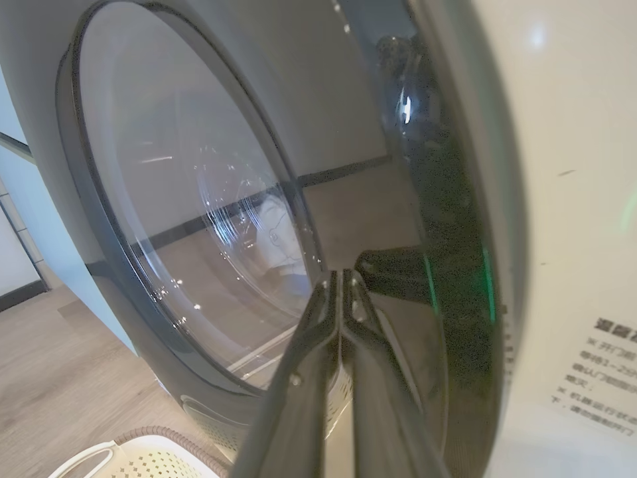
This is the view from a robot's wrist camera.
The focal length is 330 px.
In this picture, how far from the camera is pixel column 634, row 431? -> About 9.8 cm.
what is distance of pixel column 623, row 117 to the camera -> 7.0 cm or so.
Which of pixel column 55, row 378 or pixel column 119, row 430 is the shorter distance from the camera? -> Pretty sure it's pixel column 119, row 430.
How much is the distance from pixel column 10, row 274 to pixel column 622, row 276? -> I'd say 130.8 cm.
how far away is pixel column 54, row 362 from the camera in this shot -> It's roughly 78.1 cm from the lens.
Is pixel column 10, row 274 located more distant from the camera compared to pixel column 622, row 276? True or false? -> true
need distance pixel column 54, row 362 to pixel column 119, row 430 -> 28.7 cm
